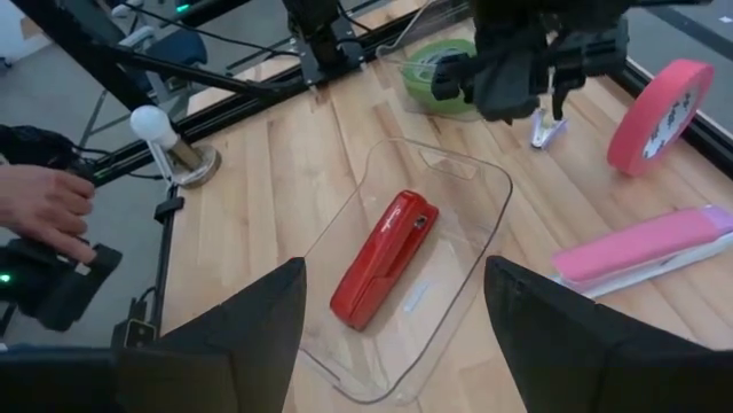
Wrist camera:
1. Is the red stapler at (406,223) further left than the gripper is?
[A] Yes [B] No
[B]
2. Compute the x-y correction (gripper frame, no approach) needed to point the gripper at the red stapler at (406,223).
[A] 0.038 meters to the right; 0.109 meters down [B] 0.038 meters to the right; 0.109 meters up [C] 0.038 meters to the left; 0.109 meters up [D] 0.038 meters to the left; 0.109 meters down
[A]
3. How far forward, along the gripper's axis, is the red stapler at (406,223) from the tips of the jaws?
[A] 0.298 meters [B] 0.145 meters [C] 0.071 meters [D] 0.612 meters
[A]
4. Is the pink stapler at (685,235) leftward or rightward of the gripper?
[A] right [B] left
[A]
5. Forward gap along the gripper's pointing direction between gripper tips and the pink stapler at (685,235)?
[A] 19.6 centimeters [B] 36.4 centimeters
[A]
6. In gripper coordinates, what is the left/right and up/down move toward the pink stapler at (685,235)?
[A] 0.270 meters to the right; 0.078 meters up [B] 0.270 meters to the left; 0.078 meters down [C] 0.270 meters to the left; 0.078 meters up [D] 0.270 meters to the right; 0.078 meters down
[D]
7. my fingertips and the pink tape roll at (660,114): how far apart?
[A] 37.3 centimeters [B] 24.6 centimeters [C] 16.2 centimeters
[A]
